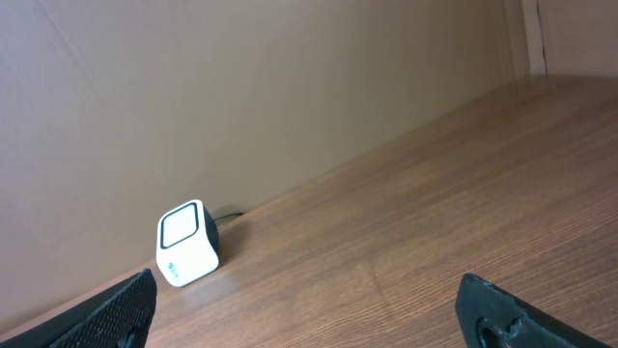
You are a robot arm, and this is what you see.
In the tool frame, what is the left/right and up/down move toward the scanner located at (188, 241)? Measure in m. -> 0.186 m to the left / 0.229 m down
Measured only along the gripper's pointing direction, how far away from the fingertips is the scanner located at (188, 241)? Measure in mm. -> 328 mm
